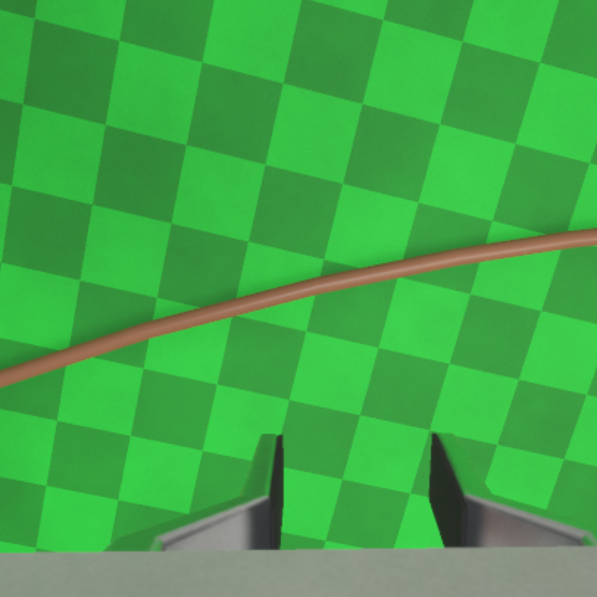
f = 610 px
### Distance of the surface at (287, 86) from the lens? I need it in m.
About 0.211 meters.

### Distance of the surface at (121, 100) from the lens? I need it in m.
About 0.213 meters.

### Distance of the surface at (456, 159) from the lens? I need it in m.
About 0.215 meters.

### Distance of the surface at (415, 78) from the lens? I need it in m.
About 0.209 meters.

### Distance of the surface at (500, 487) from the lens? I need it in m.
About 0.246 meters.

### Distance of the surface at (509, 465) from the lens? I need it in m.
About 0.243 meters.

